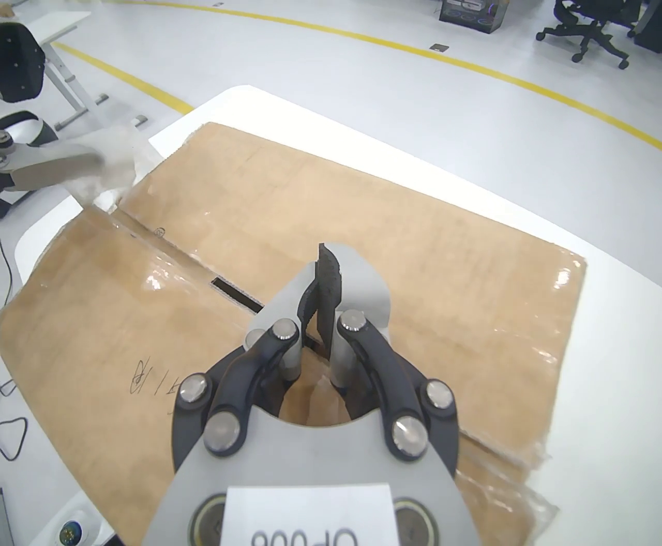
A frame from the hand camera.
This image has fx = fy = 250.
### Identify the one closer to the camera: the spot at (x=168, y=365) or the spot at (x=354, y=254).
The spot at (x=354, y=254).

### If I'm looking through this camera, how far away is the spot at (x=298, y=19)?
About 2230 mm from the camera.

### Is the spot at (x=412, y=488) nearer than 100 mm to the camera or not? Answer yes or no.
Yes.

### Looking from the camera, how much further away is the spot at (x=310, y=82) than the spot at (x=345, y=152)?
Approximately 1241 mm.

